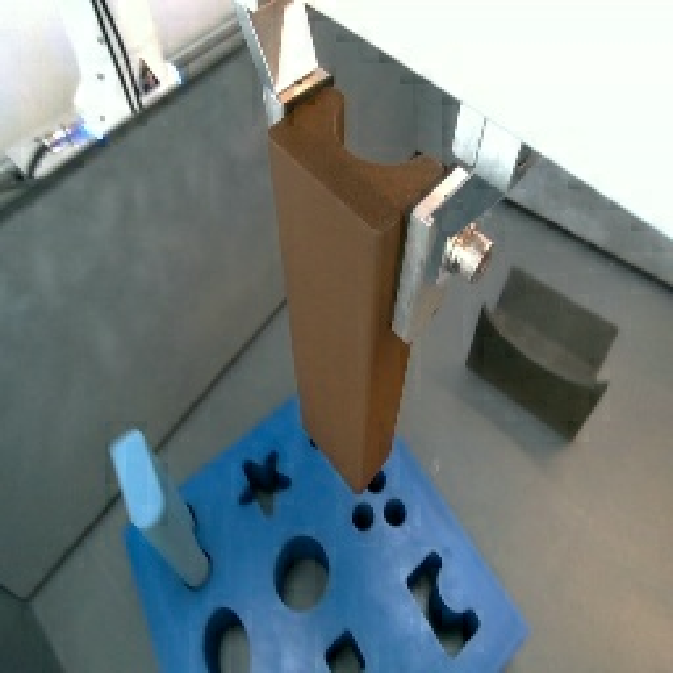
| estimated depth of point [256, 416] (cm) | 44.2 |
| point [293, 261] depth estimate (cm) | 15.1 |
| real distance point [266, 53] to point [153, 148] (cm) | 35.8 |
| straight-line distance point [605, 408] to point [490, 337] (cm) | 14.0 |
